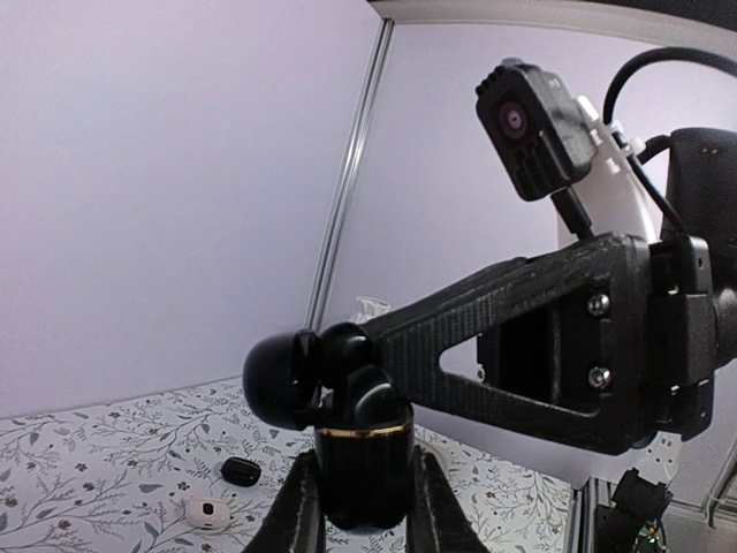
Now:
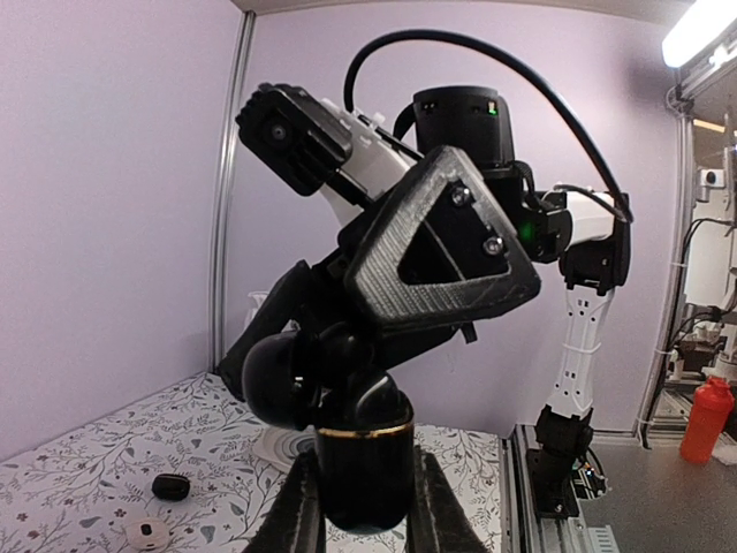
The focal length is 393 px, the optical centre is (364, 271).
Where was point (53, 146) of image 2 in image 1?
[184, 119]
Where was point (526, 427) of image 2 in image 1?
[600, 482]
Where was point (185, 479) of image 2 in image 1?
[257, 467]
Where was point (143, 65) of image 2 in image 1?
[282, 55]
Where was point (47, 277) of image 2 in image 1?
[158, 243]
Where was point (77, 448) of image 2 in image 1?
[152, 413]
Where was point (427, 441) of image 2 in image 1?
[502, 477]
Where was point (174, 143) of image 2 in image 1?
[303, 136]
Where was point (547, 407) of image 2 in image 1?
[634, 470]
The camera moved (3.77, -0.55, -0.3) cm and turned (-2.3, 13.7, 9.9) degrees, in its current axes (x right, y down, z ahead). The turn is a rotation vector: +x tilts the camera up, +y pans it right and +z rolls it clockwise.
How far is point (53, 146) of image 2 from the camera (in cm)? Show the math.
In image 1: (184, 119)
Lens distortion: too large to triangulate
Estimated depth: about 46.4 cm
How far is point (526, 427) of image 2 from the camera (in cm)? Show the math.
In image 1: (600, 482)
Lens distortion: too large to triangulate
Estimated depth: about 74.4 cm
